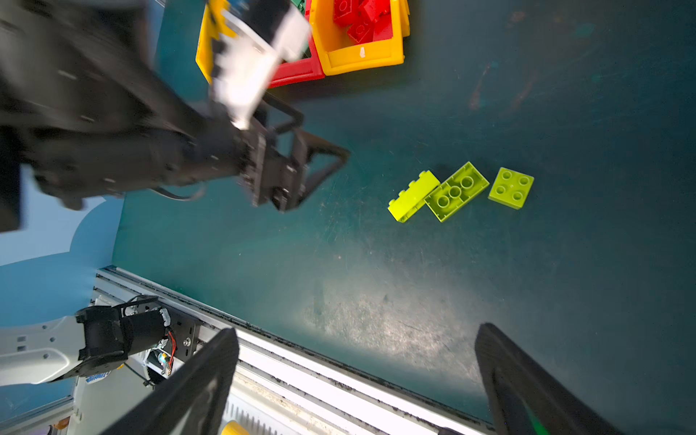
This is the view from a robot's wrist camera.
Give the horizontal offset in the image from the fingertips to the yellow bin located at (342, 56). (Unit: cm) 1.3 cm to the left.
Based on the hand-eye camera, up or down to aim at the yellow bin located at (342, 56)? Up.
Would the gripper still be short of the yellow bin located at (342, 56) after advancing 20 cm in the direction it points? Yes.
